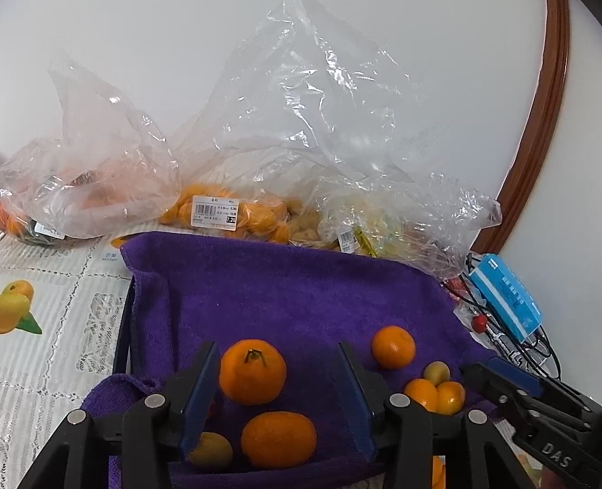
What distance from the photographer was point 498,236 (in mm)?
583

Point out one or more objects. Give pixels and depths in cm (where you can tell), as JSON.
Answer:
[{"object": "small dull yellow-green fruit", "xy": [212, 451], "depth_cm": 10.6}, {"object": "stemmed mandarin", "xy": [253, 372], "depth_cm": 14.4}, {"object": "plush purple towel", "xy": [291, 294], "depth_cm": 26.6}, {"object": "white lace-patterned tablecloth", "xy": [13, 370]}]

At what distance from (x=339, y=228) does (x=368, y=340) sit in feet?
0.441

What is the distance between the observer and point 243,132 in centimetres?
17.1

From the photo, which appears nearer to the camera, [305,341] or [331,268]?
[305,341]

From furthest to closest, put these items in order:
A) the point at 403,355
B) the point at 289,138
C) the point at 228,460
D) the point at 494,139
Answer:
the point at 494,139
the point at 403,355
the point at 289,138
the point at 228,460

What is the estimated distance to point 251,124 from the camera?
6.65 inches

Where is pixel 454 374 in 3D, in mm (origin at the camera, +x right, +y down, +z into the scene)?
(166, 129, 234)

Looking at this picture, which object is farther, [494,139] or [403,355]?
[494,139]

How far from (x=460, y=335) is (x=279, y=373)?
8.65 inches

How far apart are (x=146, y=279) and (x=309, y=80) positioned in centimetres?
17.7

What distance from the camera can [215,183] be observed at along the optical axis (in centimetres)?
28.6

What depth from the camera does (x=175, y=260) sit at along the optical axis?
0.745ft

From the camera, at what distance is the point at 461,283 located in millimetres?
372

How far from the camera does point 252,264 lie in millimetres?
261

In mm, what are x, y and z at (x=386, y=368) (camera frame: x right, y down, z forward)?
(77, 107, 217)

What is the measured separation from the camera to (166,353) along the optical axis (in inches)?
6.20

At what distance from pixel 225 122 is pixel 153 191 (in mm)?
79
